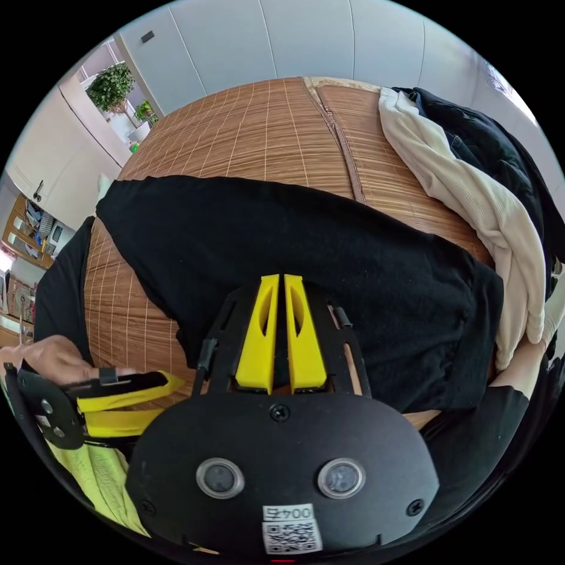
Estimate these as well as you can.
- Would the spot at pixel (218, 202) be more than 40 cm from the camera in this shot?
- No.
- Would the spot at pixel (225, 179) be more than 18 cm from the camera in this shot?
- Yes.
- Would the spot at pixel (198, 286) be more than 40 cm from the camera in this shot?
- No.
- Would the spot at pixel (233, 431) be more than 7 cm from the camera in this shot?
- No.
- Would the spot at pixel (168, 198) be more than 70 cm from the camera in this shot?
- No.
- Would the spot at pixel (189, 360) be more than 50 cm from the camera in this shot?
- No.
